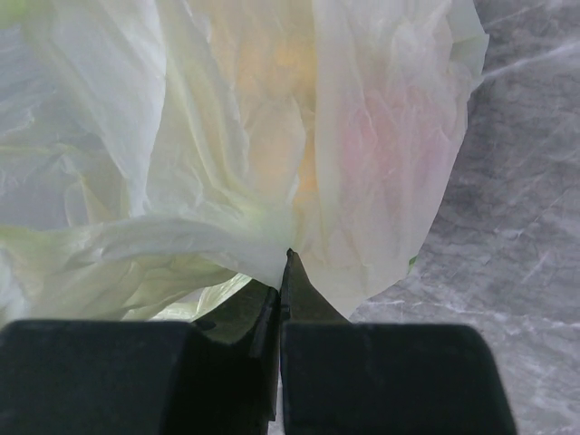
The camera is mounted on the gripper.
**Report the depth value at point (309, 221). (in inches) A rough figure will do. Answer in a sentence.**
The camera is 8in from point (309, 221).

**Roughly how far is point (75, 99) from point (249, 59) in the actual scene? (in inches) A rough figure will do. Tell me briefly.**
approx 6in

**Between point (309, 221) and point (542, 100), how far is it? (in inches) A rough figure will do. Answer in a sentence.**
It's about 7in.

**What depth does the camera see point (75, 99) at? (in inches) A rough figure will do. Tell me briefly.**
Close to 11in.

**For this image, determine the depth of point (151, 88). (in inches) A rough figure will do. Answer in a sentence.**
It's about 10in away.

